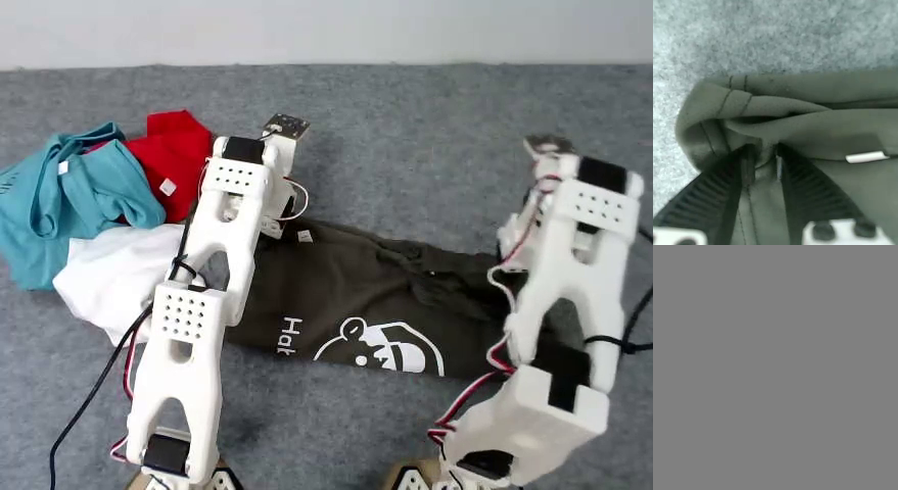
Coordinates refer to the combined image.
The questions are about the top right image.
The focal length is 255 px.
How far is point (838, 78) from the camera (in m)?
0.116
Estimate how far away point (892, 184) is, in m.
0.128
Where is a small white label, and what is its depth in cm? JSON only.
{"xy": [865, 156], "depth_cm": 12.6}
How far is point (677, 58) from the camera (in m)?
0.121
